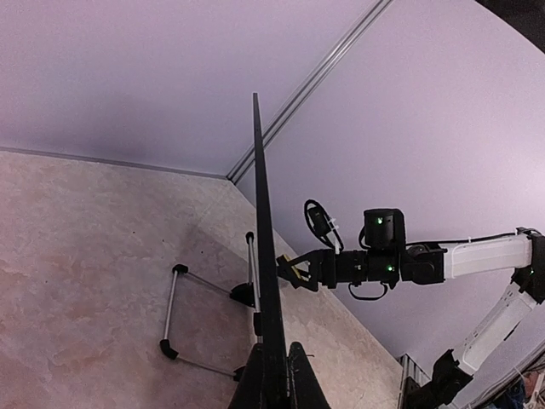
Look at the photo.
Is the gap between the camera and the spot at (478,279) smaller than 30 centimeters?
No

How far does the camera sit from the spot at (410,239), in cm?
Roughly 73.0 centimeters from the viewpoint.

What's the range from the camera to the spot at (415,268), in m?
The camera is 0.449 meters from the spot at (415,268).

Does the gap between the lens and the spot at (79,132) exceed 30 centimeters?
Yes

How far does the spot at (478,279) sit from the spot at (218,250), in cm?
It comes to 65.0 centimeters.

